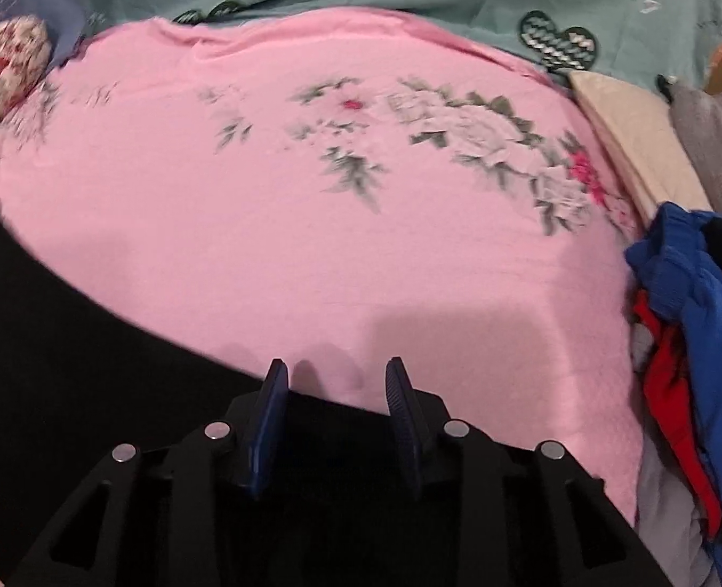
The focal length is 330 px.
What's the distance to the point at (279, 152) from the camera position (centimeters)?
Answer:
21.6 cm
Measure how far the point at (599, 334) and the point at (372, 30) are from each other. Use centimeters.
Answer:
42.3 cm
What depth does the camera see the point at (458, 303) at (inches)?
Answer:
6.7 in
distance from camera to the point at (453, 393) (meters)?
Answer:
0.144 m
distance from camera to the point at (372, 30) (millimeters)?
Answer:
328 mm
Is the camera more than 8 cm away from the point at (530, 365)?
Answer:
yep
